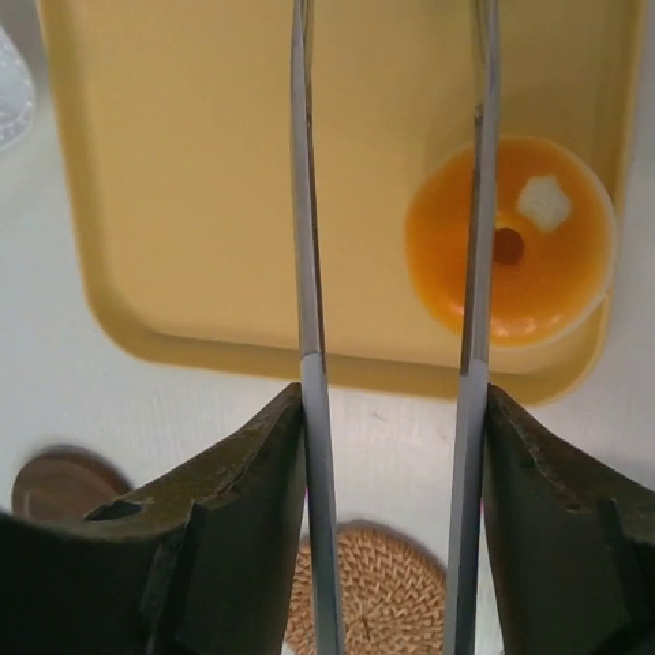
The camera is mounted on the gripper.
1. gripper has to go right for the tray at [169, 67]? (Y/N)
N
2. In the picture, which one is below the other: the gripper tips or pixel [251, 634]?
pixel [251, 634]
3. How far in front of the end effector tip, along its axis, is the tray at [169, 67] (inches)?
roughly 5.6 in
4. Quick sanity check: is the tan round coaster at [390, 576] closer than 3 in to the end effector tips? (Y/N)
N
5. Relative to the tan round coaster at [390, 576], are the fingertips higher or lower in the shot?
higher
